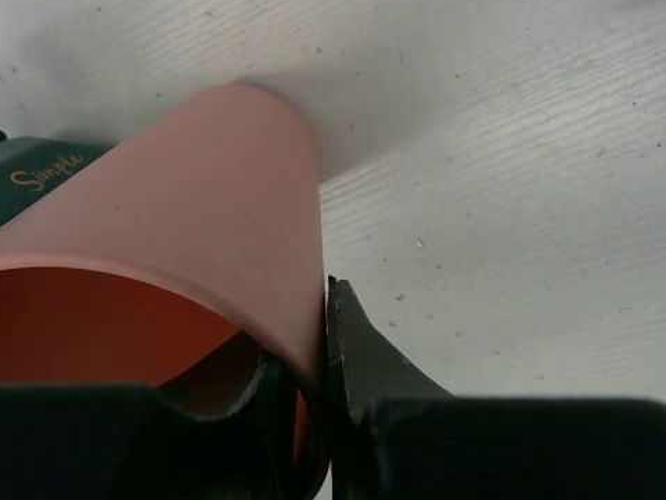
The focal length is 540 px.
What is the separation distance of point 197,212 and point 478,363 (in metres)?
0.19

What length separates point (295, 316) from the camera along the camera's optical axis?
0.10 meters

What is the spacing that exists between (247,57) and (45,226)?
13.3 centimetres

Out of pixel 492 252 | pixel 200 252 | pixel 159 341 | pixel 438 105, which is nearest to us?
pixel 200 252

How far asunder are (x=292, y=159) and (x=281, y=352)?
0.09 m

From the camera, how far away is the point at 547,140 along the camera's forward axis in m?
0.20

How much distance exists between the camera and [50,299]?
13.4 cm

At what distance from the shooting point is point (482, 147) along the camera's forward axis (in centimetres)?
20.6

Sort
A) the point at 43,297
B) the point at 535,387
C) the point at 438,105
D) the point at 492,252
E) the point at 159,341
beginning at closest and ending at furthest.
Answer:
the point at 43,297 < the point at 159,341 < the point at 438,105 < the point at 492,252 < the point at 535,387

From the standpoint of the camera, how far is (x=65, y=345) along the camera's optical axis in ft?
0.45

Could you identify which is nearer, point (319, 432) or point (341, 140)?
point (319, 432)

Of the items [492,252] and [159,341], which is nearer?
[159,341]

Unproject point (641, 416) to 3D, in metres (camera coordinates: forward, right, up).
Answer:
(0.034, 0.019, -0.010)

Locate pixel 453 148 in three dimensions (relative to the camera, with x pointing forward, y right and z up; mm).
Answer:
(208, 47, 39)

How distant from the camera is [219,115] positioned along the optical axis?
6.63 inches

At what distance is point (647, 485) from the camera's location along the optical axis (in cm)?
3.1

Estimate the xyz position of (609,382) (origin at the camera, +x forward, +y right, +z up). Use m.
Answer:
(0.245, 0.126, -0.061)

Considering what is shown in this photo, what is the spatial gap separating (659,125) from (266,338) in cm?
17.3

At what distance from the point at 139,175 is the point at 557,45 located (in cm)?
14.9

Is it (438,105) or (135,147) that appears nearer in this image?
(135,147)

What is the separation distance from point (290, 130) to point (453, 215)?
0.255 ft

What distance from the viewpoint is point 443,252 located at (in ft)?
0.75

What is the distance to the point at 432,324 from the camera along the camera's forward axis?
0.25 meters
